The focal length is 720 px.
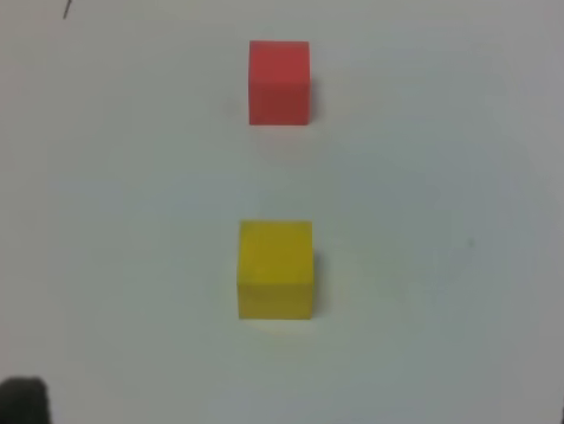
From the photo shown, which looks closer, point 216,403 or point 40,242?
point 216,403

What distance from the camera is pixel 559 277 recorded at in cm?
41.7

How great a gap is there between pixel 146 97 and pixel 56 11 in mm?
125

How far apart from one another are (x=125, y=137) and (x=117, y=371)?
0.17 m

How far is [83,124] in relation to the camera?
0.49 metres

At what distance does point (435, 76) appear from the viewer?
1.725ft

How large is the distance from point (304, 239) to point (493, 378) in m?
0.12

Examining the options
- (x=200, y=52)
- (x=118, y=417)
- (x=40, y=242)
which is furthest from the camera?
(x=200, y=52)

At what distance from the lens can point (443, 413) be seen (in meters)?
0.36

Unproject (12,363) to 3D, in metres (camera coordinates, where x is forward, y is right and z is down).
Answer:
(0.378, -0.141, 0.079)

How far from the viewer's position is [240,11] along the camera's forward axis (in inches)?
22.46

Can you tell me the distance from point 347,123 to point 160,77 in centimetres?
13.9

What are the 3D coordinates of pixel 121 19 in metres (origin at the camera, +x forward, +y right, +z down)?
(0.562, -0.124, -0.148)

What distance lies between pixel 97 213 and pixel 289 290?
0.459 feet

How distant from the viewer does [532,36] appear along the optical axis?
0.56 metres

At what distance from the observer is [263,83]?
46.4 cm

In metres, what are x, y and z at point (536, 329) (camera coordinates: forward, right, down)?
(0.396, 0.139, 0.064)

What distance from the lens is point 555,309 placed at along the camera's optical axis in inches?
15.89

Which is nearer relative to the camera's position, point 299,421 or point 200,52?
point 299,421

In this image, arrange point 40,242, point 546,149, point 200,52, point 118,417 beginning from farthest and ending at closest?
point 200,52
point 546,149
point 40,242
point 118,417

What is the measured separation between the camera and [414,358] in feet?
1.26

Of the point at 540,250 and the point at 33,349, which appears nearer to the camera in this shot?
the point at 33,349

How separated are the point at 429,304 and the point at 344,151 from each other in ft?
0.41
